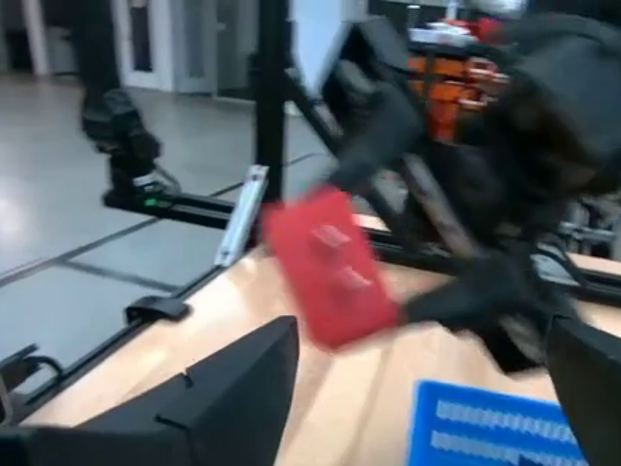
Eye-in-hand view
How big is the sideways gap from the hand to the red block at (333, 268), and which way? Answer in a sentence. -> I need to move sideways to line up with the red block at (333, 268), and the move is 2.4 cm left.
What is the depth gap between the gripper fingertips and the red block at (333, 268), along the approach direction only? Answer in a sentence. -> The forward distance from the fingertips along the approach axis to the red block at (333, 268) is 3.6 cm.
